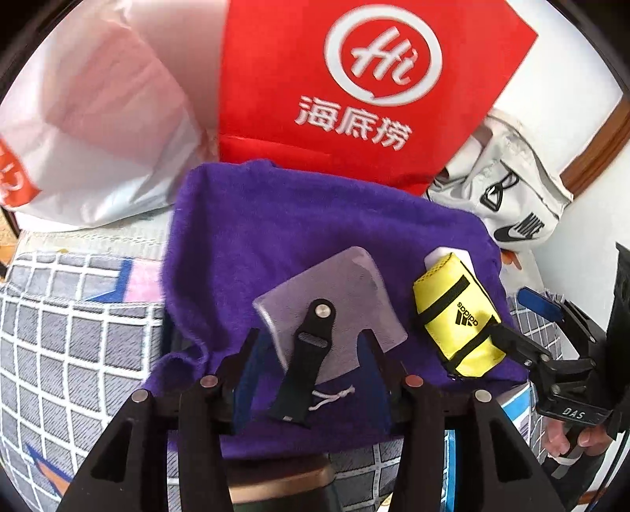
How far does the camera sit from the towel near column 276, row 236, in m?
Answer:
About 0.200 m.
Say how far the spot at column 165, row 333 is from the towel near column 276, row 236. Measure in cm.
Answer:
11.8 cm or so.
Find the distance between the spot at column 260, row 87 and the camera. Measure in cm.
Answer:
About 13.7 cm from the camera.
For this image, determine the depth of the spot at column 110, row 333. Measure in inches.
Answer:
That's 5.2 in.
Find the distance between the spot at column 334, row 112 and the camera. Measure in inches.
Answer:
Close to 6.2 in.
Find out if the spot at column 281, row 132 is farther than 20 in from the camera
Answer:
No
